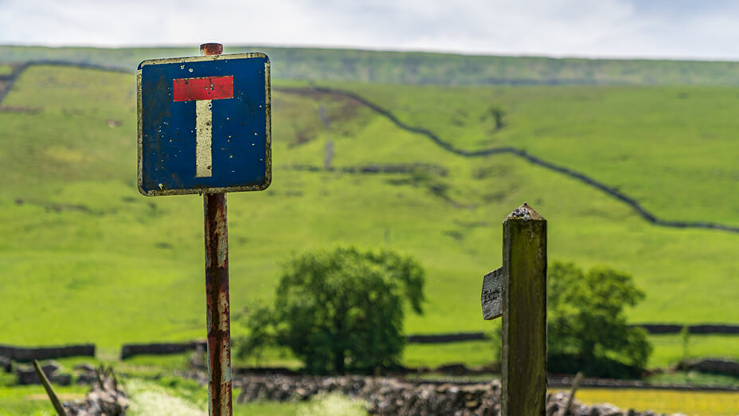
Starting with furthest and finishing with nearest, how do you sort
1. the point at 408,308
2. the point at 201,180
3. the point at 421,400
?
the point at 408,308
the point at 421,400
the point at 201,180

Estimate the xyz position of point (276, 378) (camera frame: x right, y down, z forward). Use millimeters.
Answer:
(-4167, 7673, 30844)

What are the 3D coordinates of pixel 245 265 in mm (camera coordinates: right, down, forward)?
(-13604, 6343, 75438)

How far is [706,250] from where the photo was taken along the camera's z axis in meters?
76.1

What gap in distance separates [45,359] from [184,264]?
119 feet

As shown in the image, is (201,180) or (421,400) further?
(421,400)

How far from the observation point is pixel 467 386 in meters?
17.8

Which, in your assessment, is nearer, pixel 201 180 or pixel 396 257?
pixel 201 180

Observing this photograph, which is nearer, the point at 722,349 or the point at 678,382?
the point at 678,382

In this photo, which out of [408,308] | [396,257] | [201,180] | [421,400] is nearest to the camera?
[201,180]

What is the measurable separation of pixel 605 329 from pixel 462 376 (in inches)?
361

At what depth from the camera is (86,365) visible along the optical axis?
3800cm

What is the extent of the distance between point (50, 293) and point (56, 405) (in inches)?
2465

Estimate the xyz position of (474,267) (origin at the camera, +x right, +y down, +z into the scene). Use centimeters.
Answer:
(1149, 651, 7531)

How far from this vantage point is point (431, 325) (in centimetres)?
5806

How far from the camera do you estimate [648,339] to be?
52000 mm

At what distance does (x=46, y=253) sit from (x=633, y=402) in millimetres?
67255

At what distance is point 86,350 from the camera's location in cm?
4650

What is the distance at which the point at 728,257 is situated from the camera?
7362 centimetres

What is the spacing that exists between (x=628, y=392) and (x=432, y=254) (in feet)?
149

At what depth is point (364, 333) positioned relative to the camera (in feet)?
135

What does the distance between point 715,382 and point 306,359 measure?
2367 centimetres

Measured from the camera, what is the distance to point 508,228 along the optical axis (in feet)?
13.3
